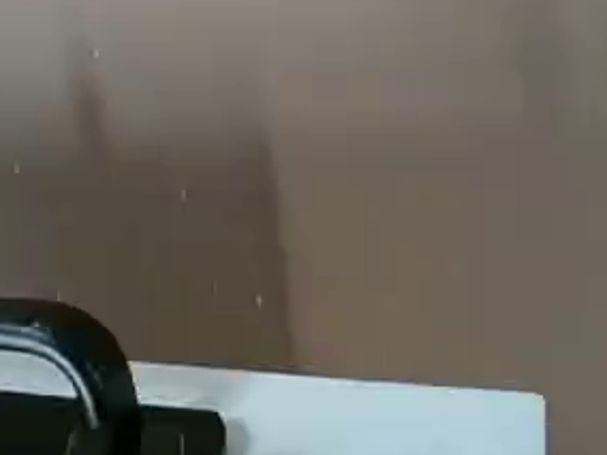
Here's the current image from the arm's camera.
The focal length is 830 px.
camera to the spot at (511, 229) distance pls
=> roughly 29.7 centimeters
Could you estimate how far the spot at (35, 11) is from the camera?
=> roughly 31.2 centimeters
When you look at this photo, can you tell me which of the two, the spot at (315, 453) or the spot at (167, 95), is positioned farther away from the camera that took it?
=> the spot at (167, 95)
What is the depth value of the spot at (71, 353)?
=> roughly 15.2 centimeters
